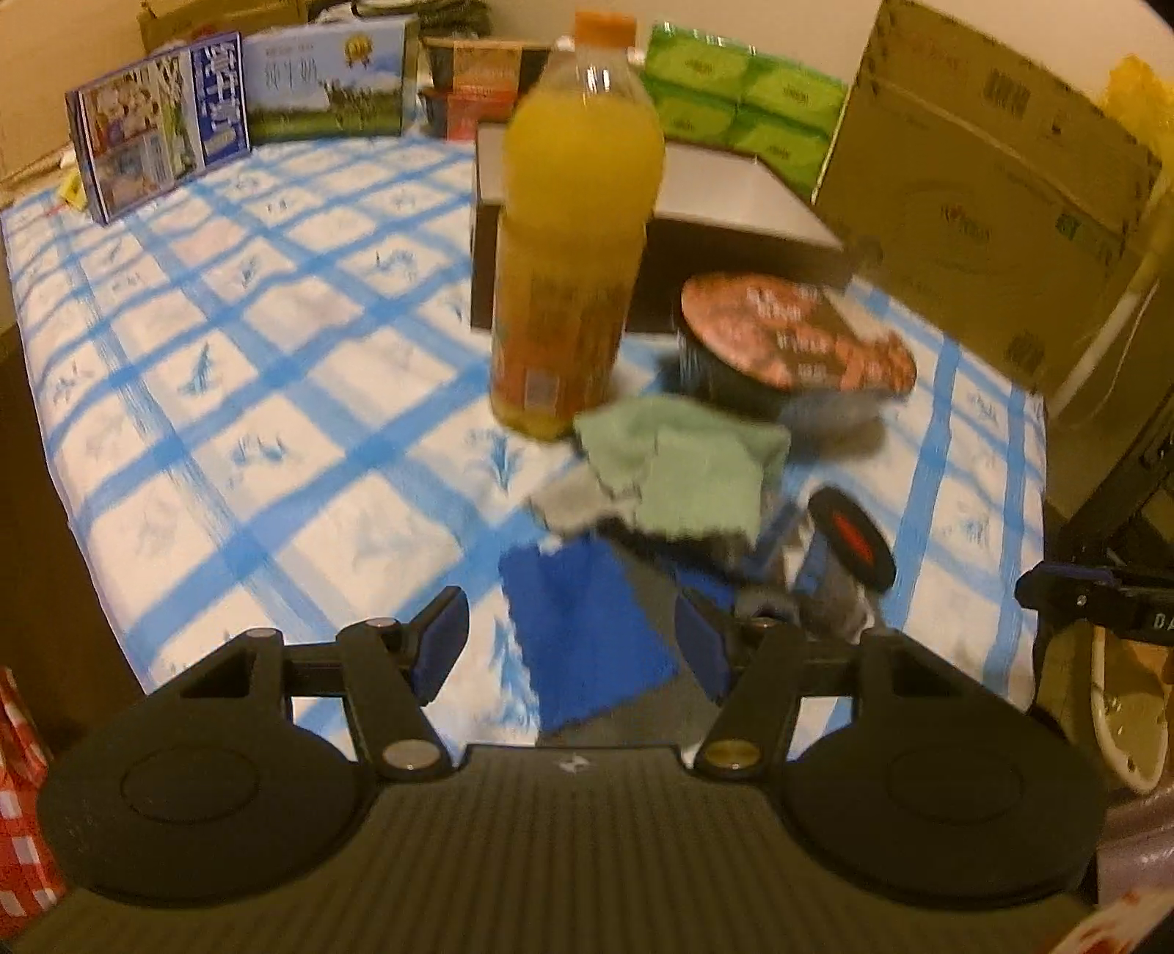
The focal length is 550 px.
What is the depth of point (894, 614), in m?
0.332
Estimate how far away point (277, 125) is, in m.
0.678
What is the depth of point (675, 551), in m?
0.311
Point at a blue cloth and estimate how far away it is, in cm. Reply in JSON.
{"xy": [593, 650], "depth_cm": 27.7}
